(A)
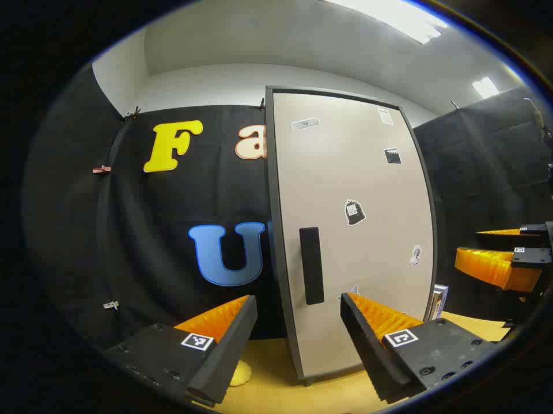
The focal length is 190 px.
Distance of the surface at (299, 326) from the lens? 10.9 inches
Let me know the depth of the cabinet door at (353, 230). 12.1 inches
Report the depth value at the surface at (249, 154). 35.0 inches
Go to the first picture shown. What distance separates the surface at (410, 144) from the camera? 13.6 inches
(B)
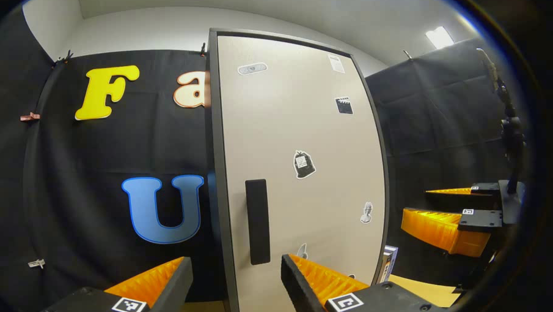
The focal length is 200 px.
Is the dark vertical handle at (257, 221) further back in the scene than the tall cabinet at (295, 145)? no
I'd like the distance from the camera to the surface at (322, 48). 17.0 inches
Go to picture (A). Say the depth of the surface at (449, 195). 32.7 inches
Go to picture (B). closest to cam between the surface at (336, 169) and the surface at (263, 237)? the surface at (263, 237)
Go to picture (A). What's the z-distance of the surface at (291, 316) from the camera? 11.1 inches
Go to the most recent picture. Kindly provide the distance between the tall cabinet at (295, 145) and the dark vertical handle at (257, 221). 6.2 inches
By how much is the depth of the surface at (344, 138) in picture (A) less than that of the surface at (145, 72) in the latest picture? 14.8 inches
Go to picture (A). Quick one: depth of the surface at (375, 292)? 11.3 inches
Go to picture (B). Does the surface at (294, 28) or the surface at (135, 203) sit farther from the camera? the surface at (294, 28)
